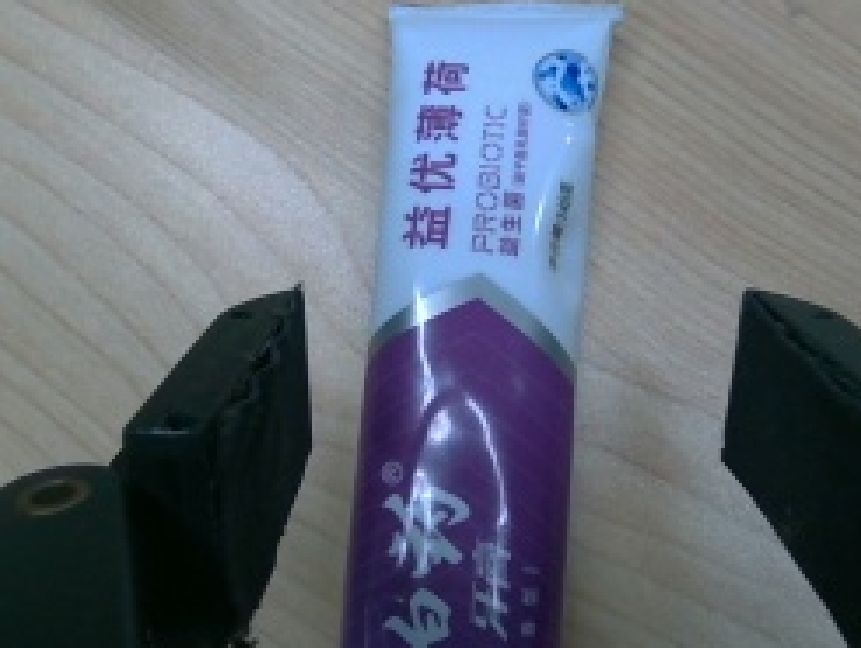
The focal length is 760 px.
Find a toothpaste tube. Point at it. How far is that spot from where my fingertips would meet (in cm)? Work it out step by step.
Where the fingertips would meet: pixel (517, 338), depth ≈ 11.2 cm
Toothpaste tube: pixel (449, 639), depth ≈ 11.0 cm
Ahead = object depth - fingertip depth = 11.0 - 11.2 = -0.2 cm
Right of the fingertips ≈ -1.0 cm
Down from the fingertips ≈ 4.4 cm
Total distance = sqrt(ahead^2 + right^2 + down^2) = sqrt((-0.2)^2 + (-1.0)^2 + 4.4^2) = 4.5 cm
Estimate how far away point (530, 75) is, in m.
0.138
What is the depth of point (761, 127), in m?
0.151
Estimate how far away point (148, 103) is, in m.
0.157
